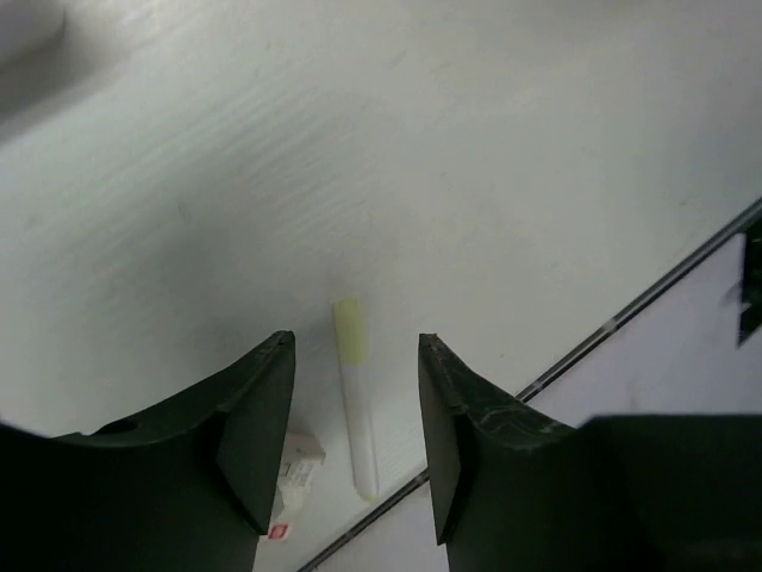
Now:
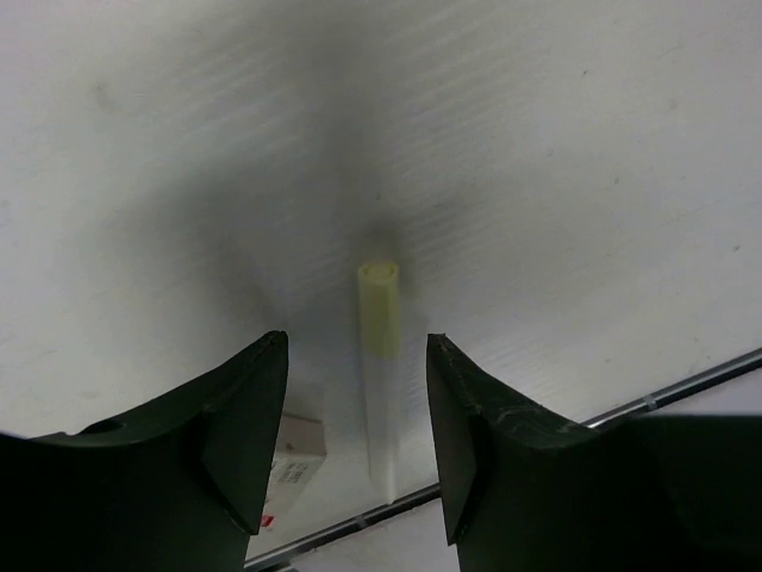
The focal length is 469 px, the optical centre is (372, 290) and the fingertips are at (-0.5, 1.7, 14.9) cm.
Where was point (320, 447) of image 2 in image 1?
[318, 454]
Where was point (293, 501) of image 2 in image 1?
[299, 511]
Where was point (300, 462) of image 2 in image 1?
[302, 474]
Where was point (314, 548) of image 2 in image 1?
[315, 567]
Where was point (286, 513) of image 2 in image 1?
[293, 526]
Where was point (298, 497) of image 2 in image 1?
[303, 506]
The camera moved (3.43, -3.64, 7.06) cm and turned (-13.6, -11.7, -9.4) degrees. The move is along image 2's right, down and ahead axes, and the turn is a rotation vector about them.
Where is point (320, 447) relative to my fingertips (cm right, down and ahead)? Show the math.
Match in image 1: (318, 454)
Lens distortion: small
Without the rotation = (318, 454) rotated by (13.6, 11.7, 9.4) degrees = (399, 333)
Shift in y = 333 - 447 = -114 px
Pixels from centre = 333 - 290 = 43 px
Depth = (focal length × move down - pixels from centre × move ahead) / shift = (469 × (-3.64) - 43 × 7.06) / (-114) = (-1707.16 - 303.58) / (-114) = -2010.74 / (-114) = 17.6 cm
Right of the camera = (x - centre x) × depth / focal length = (320 - 372) × 17.6 / 469 = -2.0 cm
Down from the camera = (y - centre y) × depth / focal length = (447 - 290) × 17.6 / 469 = 5.9 cm
From the fingertips = (right, down, depth) - fingertips = (-2.0, 5.9, 17.6) - (-0.5, 1.7, 14.9) = (-1.5, 4.2, 2.7) cm
Between the fingers? no
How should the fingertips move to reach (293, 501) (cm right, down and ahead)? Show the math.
Match in image 1: (299, 511)
Lens distortion: small
Without the rotation = (299, 511) rotated by (13.6, 11.7, 9.4) degrees = (374, 379)
Shift in y = 379 - 501 = -122 px
Pixels from centre = 379 - 290 = 89 px
Depth = (focal length × move down - pixels from centre × move ahead) / shift = (469 × (-3.64) - 89 × 7.06) / (-122) = (-1707.16 - 628.34) / (-122) = -2335.5 / (-122) = 19.1 cm
Right of the camera = (x - centre x) × depth / focal length = (293 - 372) × 19.1 / 469 = -3.2 cm
Down from the camera = (y - centre y) × depth / focal length = (501 - 290) × 19.1 / 469 = 8.6 cm
From the fingertips = (right, down, depth) - fingertips = (-3.2, 8.6, 19.1) - (-0.5, 1.7, 14.9) = (-2.7, 6.9, 4.2) cm
Between the fingers? no
